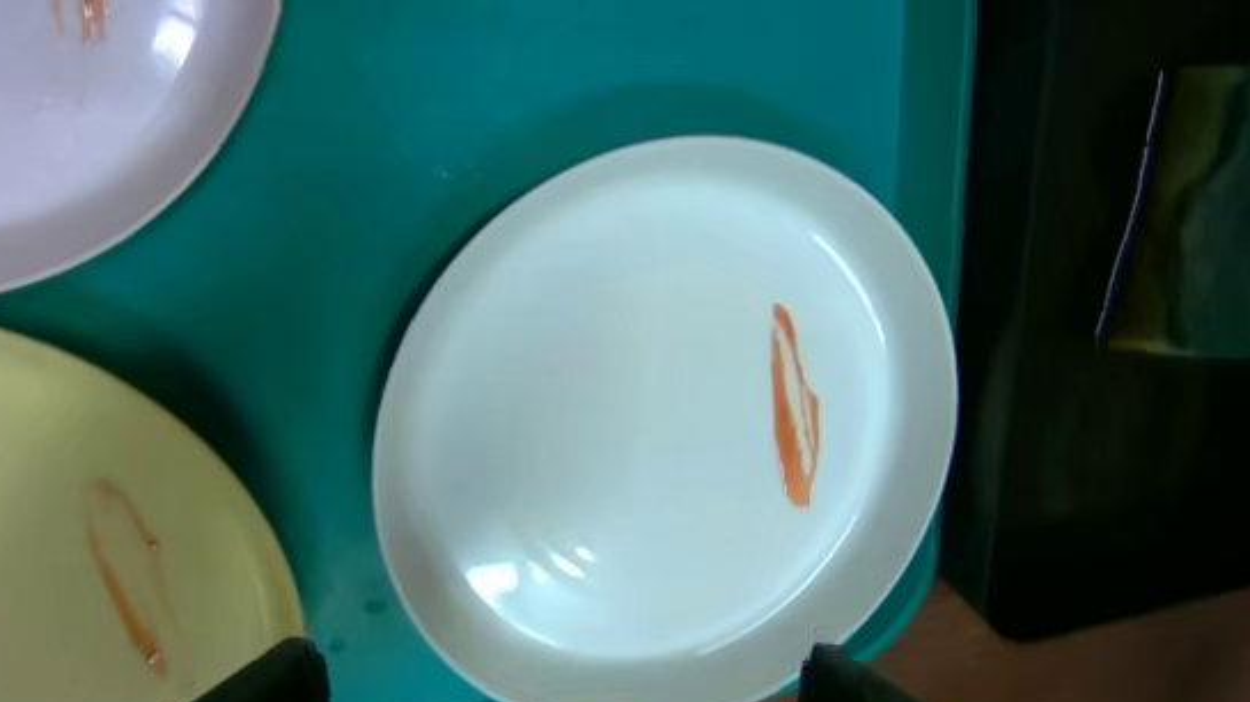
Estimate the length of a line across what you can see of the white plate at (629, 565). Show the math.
Physical span: about 18.8 cm
Edges: (418, 622), (910, 243)
Apparent span = sqrt((910 - 418)^2 + (622 - 243)^2) = 621 px
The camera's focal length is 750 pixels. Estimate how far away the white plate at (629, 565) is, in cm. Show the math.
Depth = focal length * physical span / apparent span = 750 * 18.8 / 621 = 22.7 cm
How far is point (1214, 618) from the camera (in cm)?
33.8
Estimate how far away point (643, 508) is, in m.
0.245
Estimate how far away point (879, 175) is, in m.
0.234
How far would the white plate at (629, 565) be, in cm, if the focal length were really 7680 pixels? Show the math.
Depth = focal length * physical span / apparent span = 7680 * 18.8 / 621 = 232.5 cm
